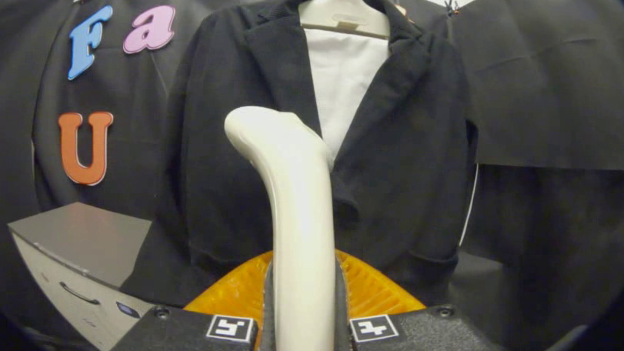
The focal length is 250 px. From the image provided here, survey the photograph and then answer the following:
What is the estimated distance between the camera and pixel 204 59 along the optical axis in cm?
24.5

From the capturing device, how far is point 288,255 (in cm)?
10.3

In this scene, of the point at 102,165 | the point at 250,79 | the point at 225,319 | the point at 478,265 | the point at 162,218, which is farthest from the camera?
the point at 478,265

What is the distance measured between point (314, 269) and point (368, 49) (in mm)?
286

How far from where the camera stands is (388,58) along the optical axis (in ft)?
0.84

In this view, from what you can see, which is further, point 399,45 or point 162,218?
point 162,218

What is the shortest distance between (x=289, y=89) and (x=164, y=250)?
29.0 cm

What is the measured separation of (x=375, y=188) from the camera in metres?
0.26

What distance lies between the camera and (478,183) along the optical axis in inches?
31.37

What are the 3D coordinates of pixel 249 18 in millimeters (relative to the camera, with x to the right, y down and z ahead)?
(-78, -222, 241)

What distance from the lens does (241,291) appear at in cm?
9.5

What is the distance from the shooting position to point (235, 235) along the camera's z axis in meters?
0.24

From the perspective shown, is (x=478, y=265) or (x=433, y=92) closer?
(x=433, y=92)

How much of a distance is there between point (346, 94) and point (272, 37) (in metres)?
0.12

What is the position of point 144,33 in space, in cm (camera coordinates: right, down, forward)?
(-57.9, -53.7, 55.6)

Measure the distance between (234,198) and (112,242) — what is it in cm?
36.3

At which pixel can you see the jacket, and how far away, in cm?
(409, 127), 26.5 cm

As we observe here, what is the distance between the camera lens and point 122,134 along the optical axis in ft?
2.02
